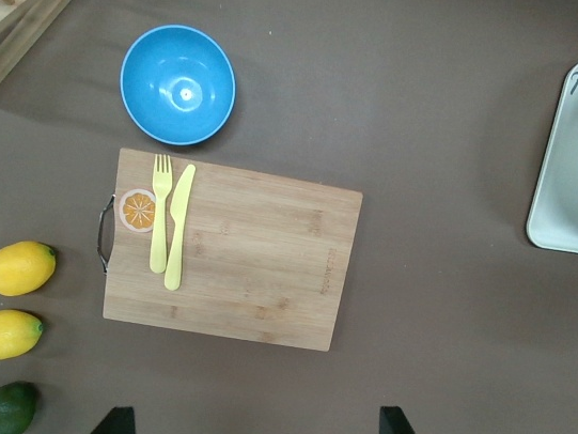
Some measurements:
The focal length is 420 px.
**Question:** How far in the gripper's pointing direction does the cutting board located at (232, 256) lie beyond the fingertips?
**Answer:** 421 millimetres

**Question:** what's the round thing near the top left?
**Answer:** A blue bowl

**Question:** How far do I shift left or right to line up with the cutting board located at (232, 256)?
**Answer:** 63 millimetres left

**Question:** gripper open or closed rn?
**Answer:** Open

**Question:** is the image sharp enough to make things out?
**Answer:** Yes, it's reasonably sharp and the objects are easy to make out.

